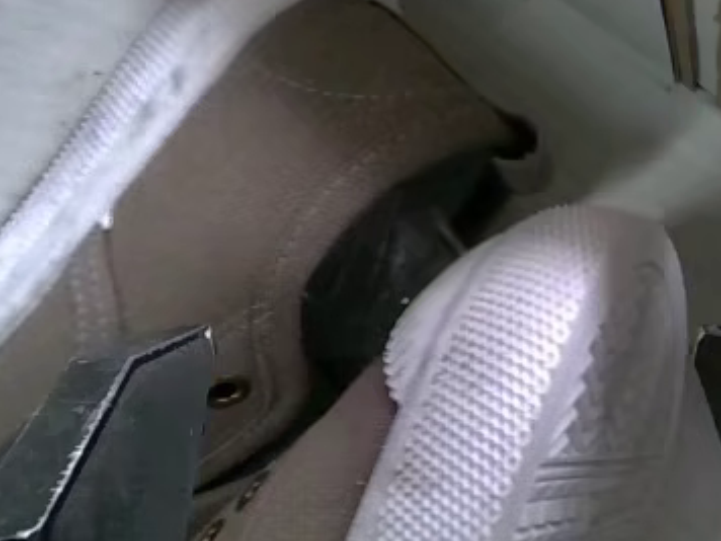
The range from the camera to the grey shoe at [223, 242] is 0.13 m.
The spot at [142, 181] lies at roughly 0.13 m from the camera.
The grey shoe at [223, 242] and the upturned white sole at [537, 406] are 0.06 m apart.
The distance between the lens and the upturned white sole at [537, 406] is 0.09 m.
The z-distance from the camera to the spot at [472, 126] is 0.13 m.
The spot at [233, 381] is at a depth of 0.14 m.
